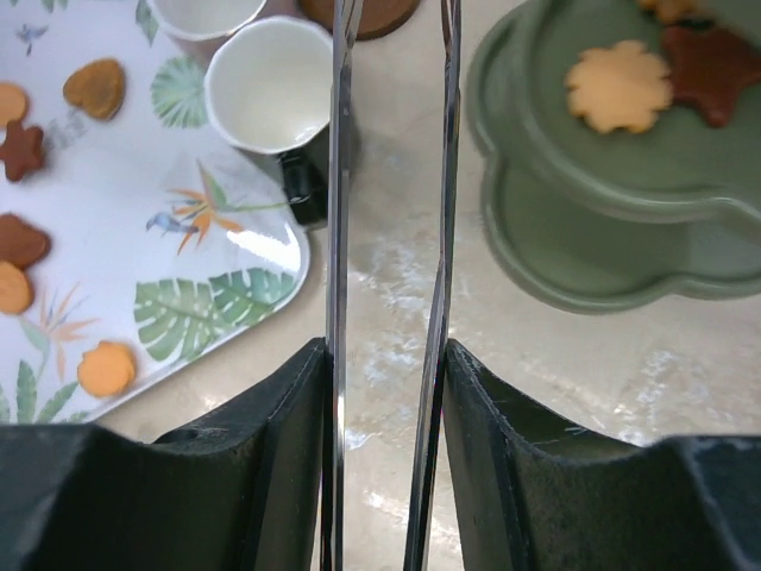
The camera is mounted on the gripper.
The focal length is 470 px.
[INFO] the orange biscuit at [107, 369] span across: 1.7 inches
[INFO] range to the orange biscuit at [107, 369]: 13.8 inches
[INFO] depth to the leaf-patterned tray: 14.6 inches
